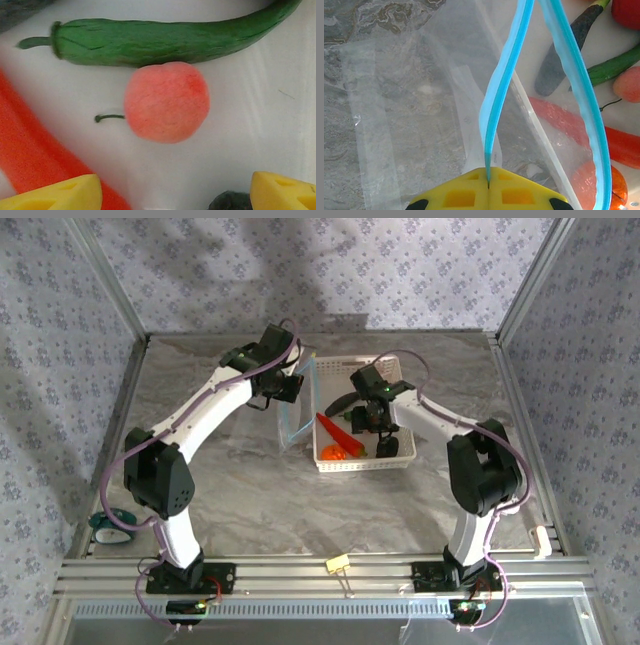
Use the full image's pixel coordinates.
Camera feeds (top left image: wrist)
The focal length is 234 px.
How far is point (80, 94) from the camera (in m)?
0.146
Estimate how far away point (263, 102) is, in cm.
14.9
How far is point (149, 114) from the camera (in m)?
0.107
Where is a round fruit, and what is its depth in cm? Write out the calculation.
Pixel: (167, 102)
Edges: (124, 102), (210, 102)
Apparent size = 210 - 124 = 86 px
True size ≈ 4.2 cm
Distance from the camera = focal length * true size / apparent size = 234 * 4.2 / 86 = 11.4 cm
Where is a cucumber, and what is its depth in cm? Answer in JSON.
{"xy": [161, 43], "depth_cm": 12.3}
